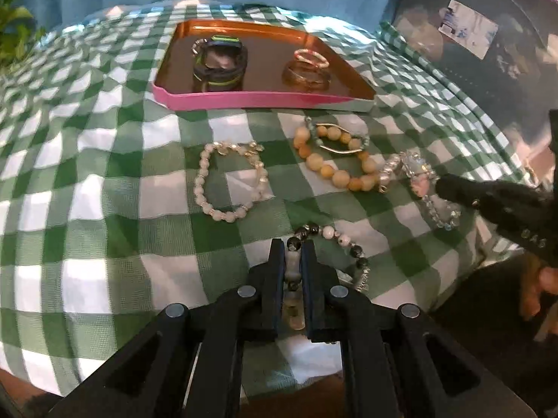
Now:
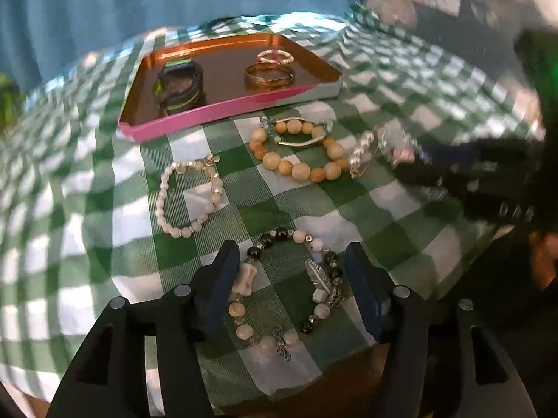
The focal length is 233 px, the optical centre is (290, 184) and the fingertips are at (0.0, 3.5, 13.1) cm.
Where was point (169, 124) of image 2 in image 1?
[209, 99]
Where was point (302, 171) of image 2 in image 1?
[342, 178]
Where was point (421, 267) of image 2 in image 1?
[430, 279]
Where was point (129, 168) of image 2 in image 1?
[163, 136]
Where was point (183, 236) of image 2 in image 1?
[226, 220]
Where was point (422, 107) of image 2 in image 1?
[439, 140]
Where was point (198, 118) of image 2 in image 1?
[240, 102]
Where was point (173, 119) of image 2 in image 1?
[214, 96]
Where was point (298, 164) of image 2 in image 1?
[338, 170]
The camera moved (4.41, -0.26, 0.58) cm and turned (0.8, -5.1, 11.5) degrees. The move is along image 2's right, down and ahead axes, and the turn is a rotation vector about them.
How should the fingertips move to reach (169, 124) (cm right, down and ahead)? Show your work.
In image 1: (209, 99)
Lens distortion: too large to triangulate
Depth by eye ≈ 18.3 cm
Right of the camera ≈ -10.9 cm
Down from the camera ≈ -5.4 cm
From the fingertips = (right, down, depth) - fingertips = (-10.9, -5.4, 18.3) - (0.0, 3.5, 13.1) = (-10.9, -8.9, 5.2) cm
Between the fingers? no
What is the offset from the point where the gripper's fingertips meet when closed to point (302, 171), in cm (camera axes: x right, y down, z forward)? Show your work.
In image 1: (342, 178)
Lens distortion: small
Without the rotation = (342, 178) rotated by (-0.8, 5.1, -11.5) degrees = (362, 169)
Parallax in x = 362 - 302 = 60 px
Pixels from centre = 362 - 290 = 72 px
Depth = (focal length * move right - pixels from centre * move ahead) / parallax = (233 * 4.41 - 72 * 0.58) / 60 = (1027.53 - 41.76) / 60 = 985.77 / 60 = 16.4 cm
Right of the camera = (x - centre x) * depth / focal length = (302 - 290) * 16.4 / 233 = 0.8 cm
Down from the camera = (y - centre y) * depth / focal length = (171 - 184) * 16.4 / 233 = -0.9 cm
From the fingertips = (right, down, depth) - fingertips = (0.8, -0.9, 16.4) - (0.0, 3.5, 13.1) = (0.8, -4.4, 3.3) cm
Between the fingers? no
